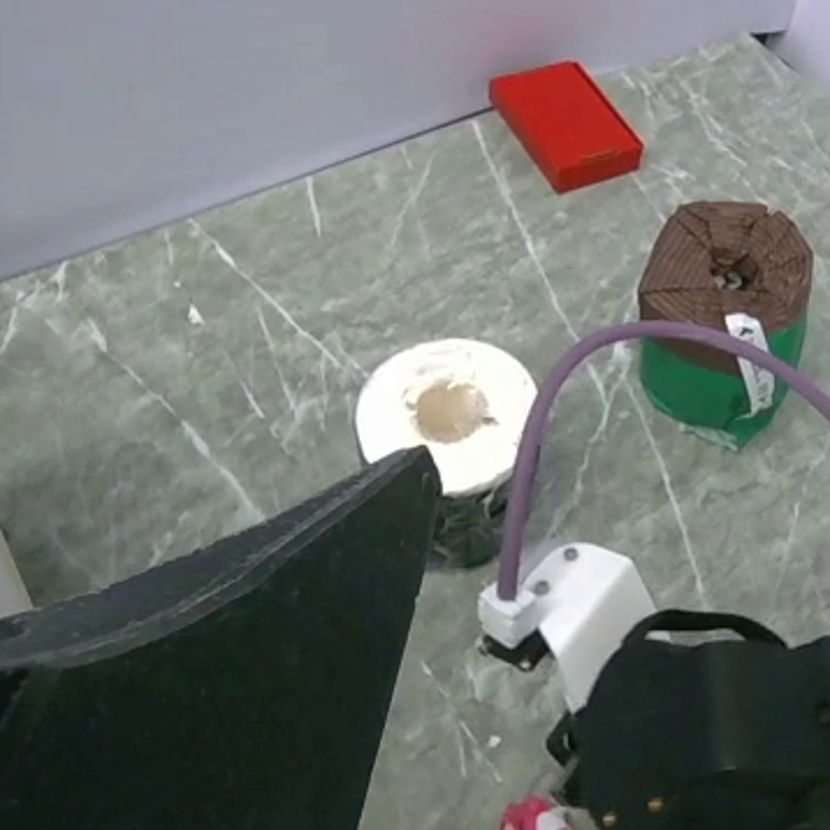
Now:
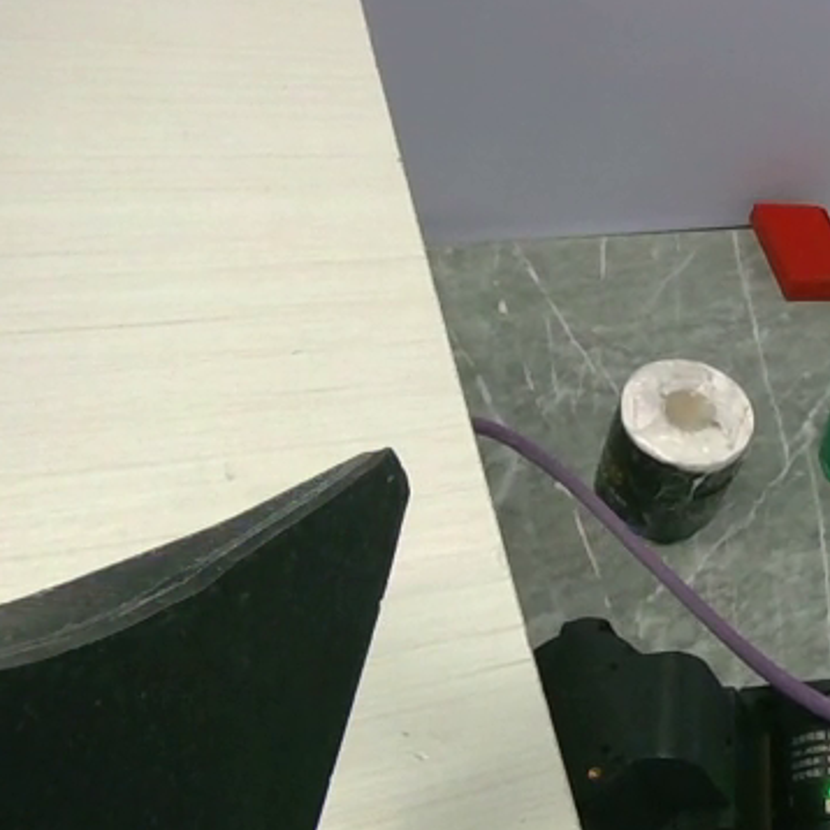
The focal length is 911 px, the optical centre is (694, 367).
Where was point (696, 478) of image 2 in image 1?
[484, 498]
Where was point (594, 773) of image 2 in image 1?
moved
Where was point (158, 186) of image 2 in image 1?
out of view
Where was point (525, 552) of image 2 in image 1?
hidden
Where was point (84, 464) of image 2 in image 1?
out of view
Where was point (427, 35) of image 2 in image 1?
out of view
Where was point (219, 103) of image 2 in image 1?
out of view
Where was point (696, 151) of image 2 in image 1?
[388, 37]
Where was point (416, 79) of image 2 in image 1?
out of view
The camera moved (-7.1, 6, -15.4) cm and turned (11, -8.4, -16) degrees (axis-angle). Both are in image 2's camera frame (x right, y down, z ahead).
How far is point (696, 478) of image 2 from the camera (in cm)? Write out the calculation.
Same point in image 1: (484, 498)
Lens distortion: small
Without the rotation = (484, 498) rotated by (-11, 8.4, 16) degrees = (561, 629)
Shift in y = 629 - 478 = 151 px
Pixels from centre = 629 - 367 = 262 px
Depth = (focal length * move down - pixels from centre * move ahead) / shift = (911 * 6 - 262 * (-15.4)) / 151 = (5466 - (-4034.8)) / 151 = 9500.8 / 151 = 62.9 cm
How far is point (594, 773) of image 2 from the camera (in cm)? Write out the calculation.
Same point in image 1: it moved, so can't triangulate
Depth by eye ~ 27.3 cm
